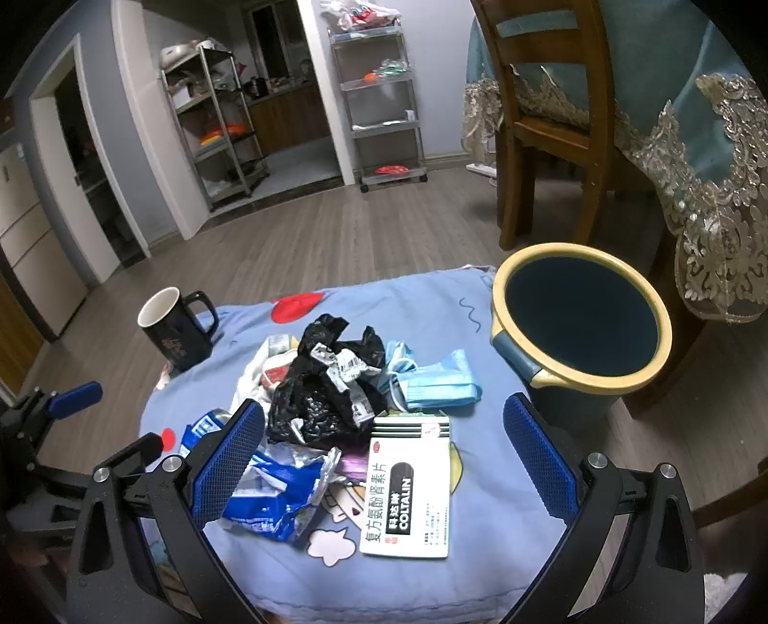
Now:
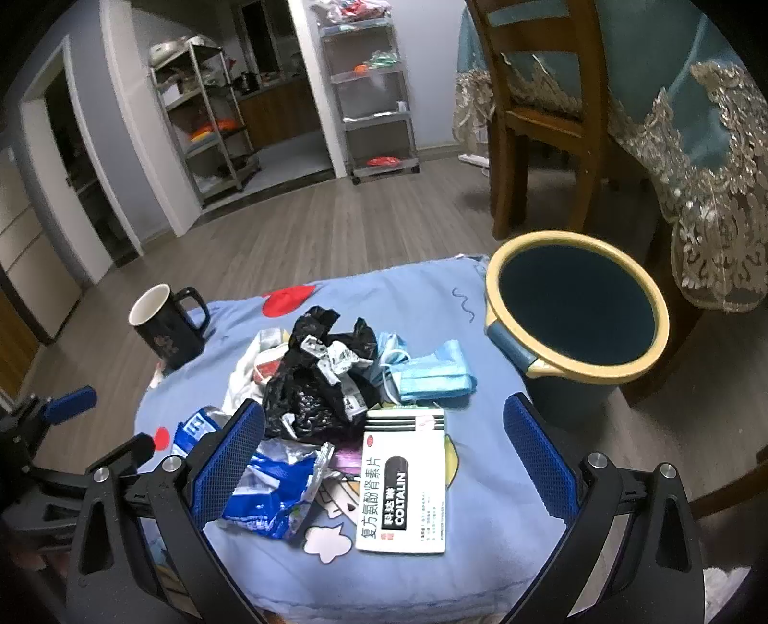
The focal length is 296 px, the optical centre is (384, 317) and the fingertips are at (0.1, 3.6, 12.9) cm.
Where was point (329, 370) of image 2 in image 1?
[338, 378]
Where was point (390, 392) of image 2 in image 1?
[396, 400]
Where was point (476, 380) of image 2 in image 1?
[482, 389]
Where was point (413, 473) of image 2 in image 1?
[418, 479]
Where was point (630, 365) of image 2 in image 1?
[633, 376]
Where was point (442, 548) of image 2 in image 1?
[445, 553]
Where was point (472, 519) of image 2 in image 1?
[475, 525]
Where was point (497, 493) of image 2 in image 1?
[500, 500]
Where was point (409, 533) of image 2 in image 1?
[412, 537]
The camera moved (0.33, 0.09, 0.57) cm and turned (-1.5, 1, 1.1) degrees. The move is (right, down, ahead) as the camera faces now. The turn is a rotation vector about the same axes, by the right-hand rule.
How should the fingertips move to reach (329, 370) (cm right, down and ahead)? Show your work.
In image 1: (338, 378)
Lens distortion: small
Corrected for the turn = (338, 378) rotated by (1.5, -1, -1.1) degrees = (334, 371)
Disparity in x = 334 - 329 = 5 px, too small to triangulate
Estimated depth ≈ 20.9 cm
Right of the camera ≈ -4.0 cm
Down from the camera ≈ 3.9 cm
From the fingertips = (right, down, depth) - fingertips = (-4.0, 3.9, 20.9) - (0.1, 3.6, 12.9) = (-4.1, 0.3, 8.0) cm
Between the fingers? no
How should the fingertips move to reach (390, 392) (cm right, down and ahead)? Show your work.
In image 1: (396, 400)
Lens distortion: small
Corrected for the turn = (396, 400) rotated by (1.5, -1, -1.1) degrees = (392, 391)
Disparity in x = 392 - 390 = 2 px, too small to triangulate
Estimated depth ≈ 28.7 cm
Right of the camera ≈ 0.5 cm
Down from the camera ≈ 7.5 cm
From the fingertips = (right, down, depth) - fingertips = (0.5, 7.5, 28.7) - (0.1, 3.6, 12.9) = (0.4, 3.9, 15.8) cm
Between the fingers? no
